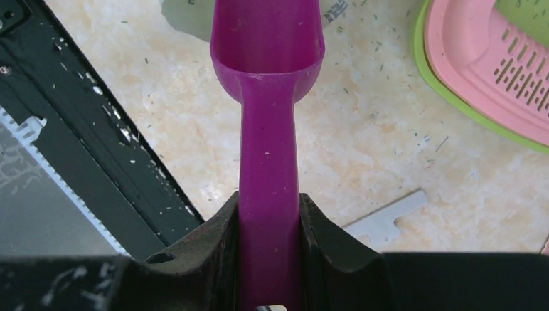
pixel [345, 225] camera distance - 43.4 cm
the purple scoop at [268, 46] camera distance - 17.3 cm
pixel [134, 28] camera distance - 35.0 cm
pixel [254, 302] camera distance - 10.0 cm
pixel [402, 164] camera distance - 40.6 cm
